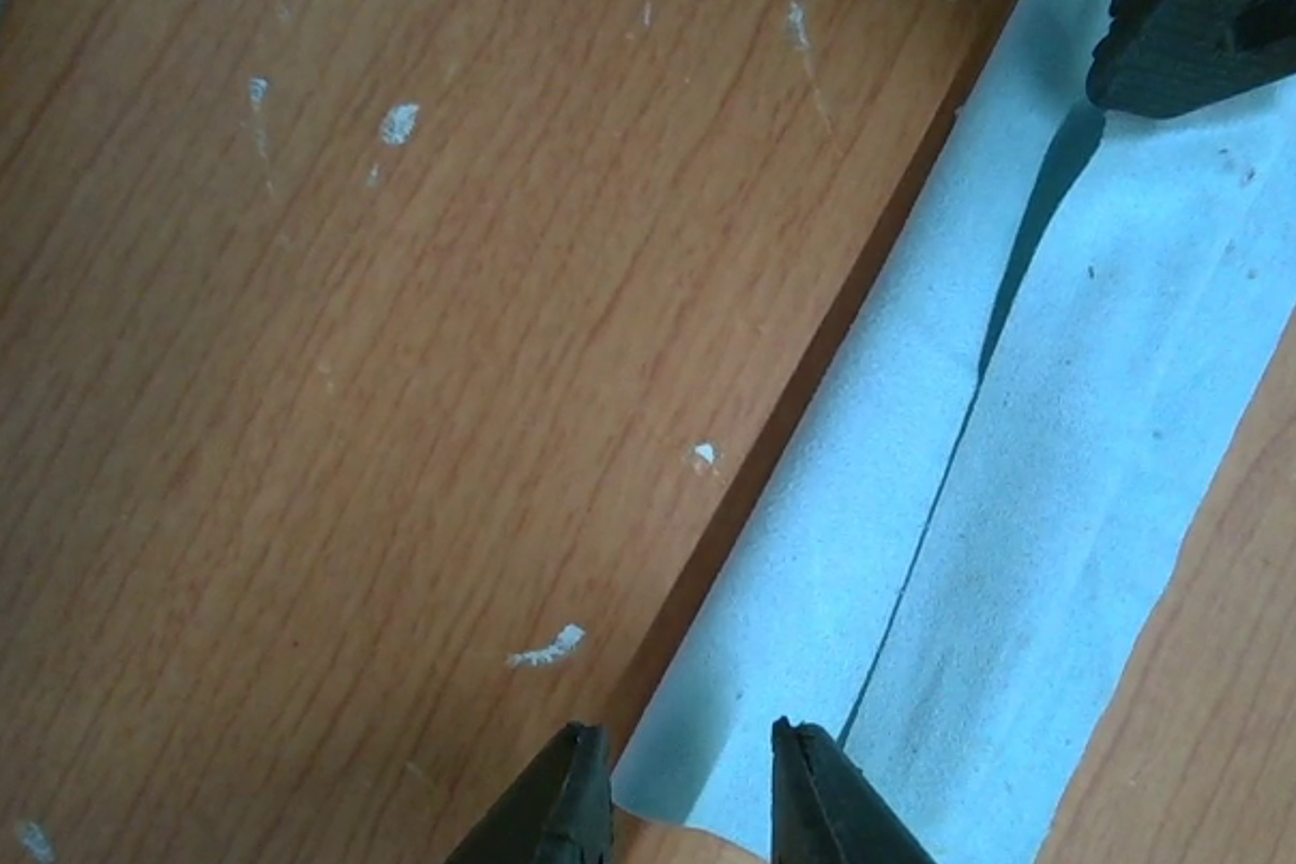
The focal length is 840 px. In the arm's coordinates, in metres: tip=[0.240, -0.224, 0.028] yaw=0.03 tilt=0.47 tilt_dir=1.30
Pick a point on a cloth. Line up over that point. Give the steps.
Cloth: pixel (1031, 449)
Going straight down, the gripper lands at: (672, 736)
Error right in the image: about 0.053 m
Error up in the image: about 0.038 m
Image right, in the arm's axes = (cos(yaw), sin(yaw)) = (cos(0.03), sin(0.03)) = (1.000, 0.030)
Image up, in the arm's axes = (-sin(yaw), cos(yaw)) = (-0.030, 1.000)
Move = error right * image right + error up * image up = 0.053 * (1.000, 0.030) + 0.038 * (-0.030, 1.000) = (0.052, 0.040) m
Goal = tip + move = (0.240, -0.224) + (0.052, 0.040) = (0.292, -0.184) m
Distance to move = sqrt(0.052^2 + 0.040^2) = 0.066 m
Already lined up (within 0.02 m)? 0.066 >= 0.02, so no
